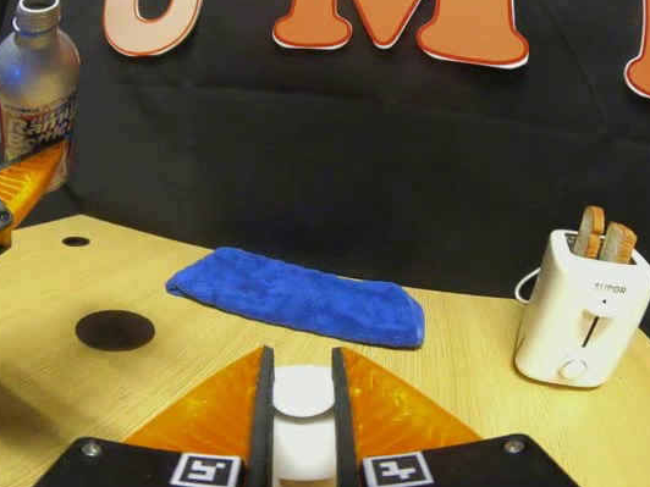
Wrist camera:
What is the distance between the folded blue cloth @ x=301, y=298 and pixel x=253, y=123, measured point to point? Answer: I'd say 317 mm.
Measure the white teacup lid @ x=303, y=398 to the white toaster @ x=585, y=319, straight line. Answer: Straight line: 330 mm.
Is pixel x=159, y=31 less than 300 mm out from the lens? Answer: no
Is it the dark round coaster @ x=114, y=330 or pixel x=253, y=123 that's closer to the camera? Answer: The dark round coaster @ x=114, y=330 is nearer.
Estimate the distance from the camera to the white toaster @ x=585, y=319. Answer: Depth: 321 mm.
